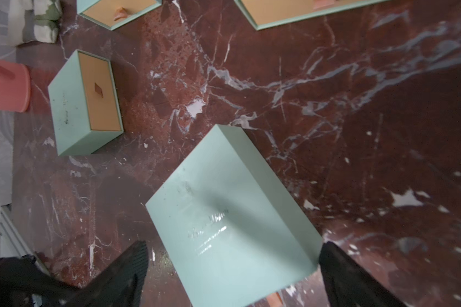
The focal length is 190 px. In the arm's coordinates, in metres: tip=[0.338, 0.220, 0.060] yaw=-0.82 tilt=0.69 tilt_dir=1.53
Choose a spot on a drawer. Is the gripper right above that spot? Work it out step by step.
Drawer: pixel (101, 103)
Spot straight below the gripper: (246, 236)
Offset right in the image ≈ -0.186 m
Offset up in the image ≈ 0.092 m
Image right, in the arm's axes = (cos(yaw), sin(yaw)) = (cos(-0.82), sin(-0.82)) = (0.682, -0.731)
Image up, in the arm's axes = (-sin(yaw), cos(yaw)) = (0.731, 0.682)
Move = offset right · image right + offset up · image up = -0.186 · (0.682, -0.731) + 0.092 · (0.731, 0.682) = (-0.060, 0.199) m
New position = tip + move = (0.338, 0.220) + (-0.060, 0.199) = (0.278, 0.419) m
Length of the move = √((-0.060)² + 0.199²) = 0.208 m
Lined up (within 0.02 m)? 0.208 ≥ 0.02, so no
